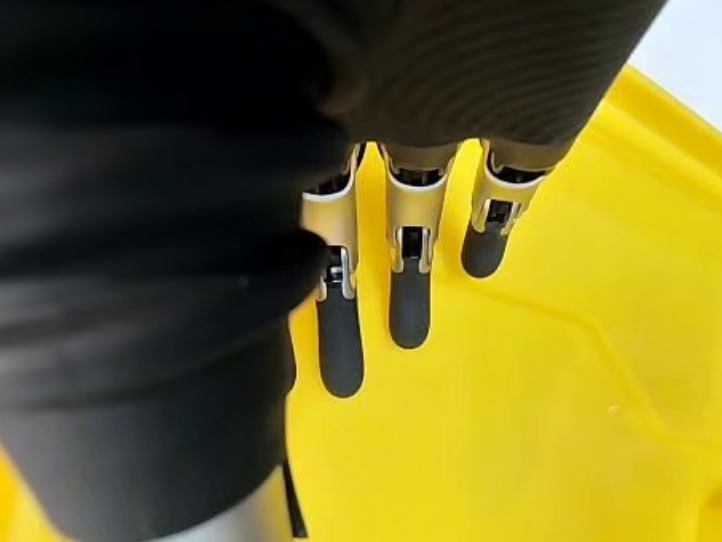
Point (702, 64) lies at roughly 11.6 inches from the camera.
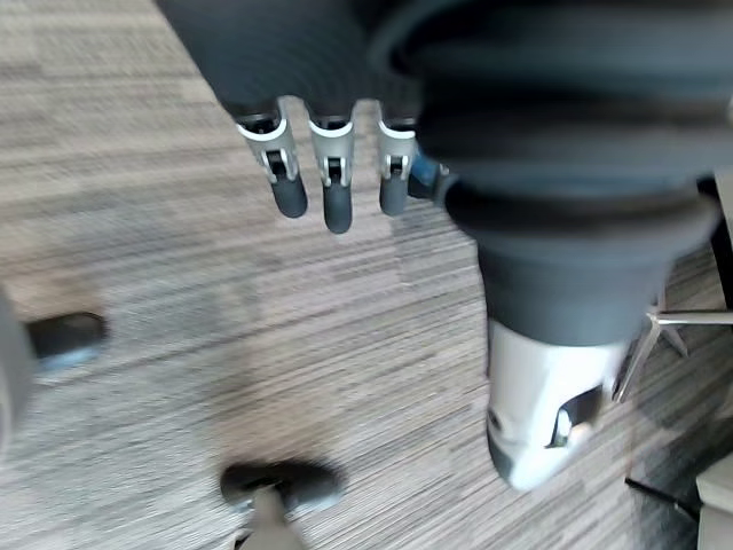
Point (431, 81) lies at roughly 2.1 inches from the camera.
